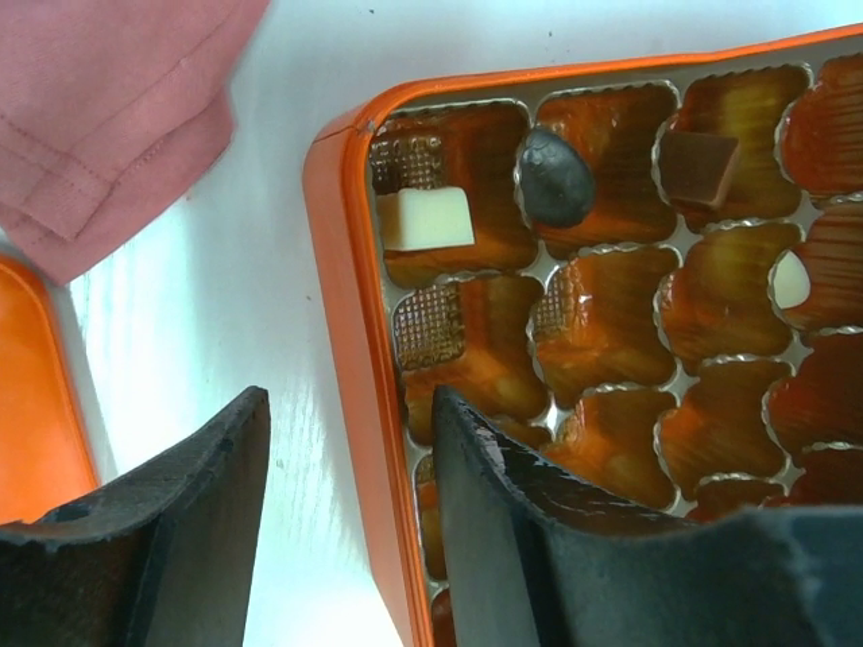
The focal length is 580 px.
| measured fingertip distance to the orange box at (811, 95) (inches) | 6.5 |
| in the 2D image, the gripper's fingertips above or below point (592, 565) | above |
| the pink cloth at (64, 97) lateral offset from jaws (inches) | left by 2.6 |
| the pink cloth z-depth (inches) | 5.2 |
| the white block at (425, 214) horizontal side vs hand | right |
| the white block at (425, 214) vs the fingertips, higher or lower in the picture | higher |
